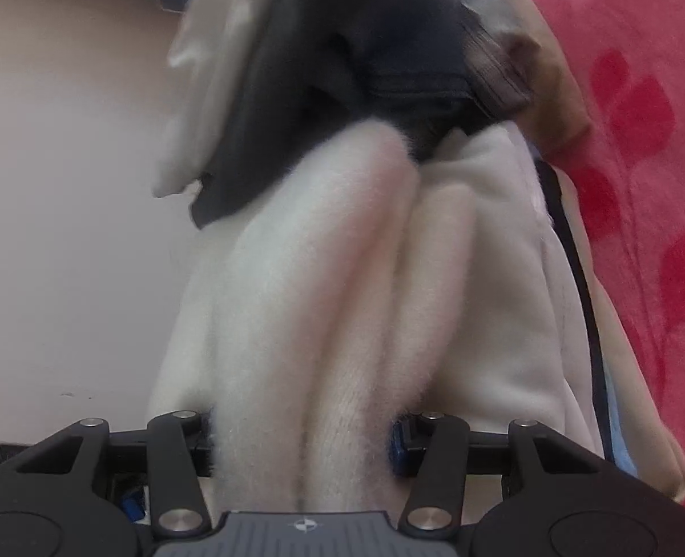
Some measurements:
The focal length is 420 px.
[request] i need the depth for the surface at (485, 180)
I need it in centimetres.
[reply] Around 15.5 cm.
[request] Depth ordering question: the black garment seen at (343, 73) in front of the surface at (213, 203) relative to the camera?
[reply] Yes.
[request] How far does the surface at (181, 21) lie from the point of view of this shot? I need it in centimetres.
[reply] Around 105.4 cm.
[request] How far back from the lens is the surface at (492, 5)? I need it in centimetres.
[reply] Around 20.8 cm.
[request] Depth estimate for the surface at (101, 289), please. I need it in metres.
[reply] Around 0.858 m.
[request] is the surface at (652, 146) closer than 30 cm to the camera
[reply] Yes.
